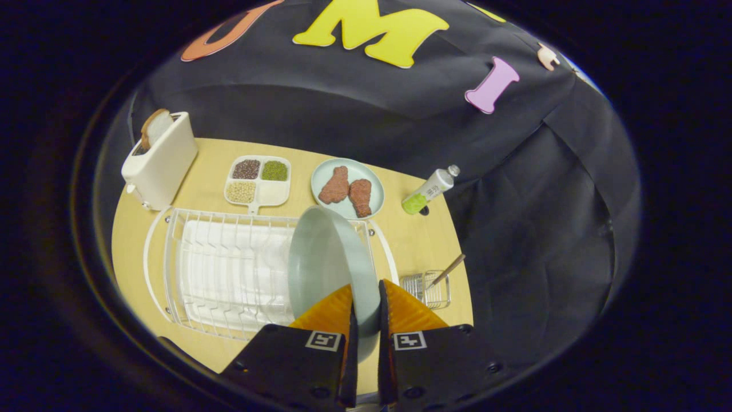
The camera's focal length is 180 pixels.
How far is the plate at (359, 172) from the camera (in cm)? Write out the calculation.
Physical size ≈ 22.6 cm
Edges: (313, 170), (383, 205)
Apparent size = sqrt((383 - 313)^2 + (205 - 170)^2) = 78 px
Depth = focal length * physical size / apparent size = 180 * 22.6 / 78 = 52.2 cm
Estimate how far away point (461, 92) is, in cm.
44.0
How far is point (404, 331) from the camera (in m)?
0.071
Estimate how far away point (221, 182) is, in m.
0.350
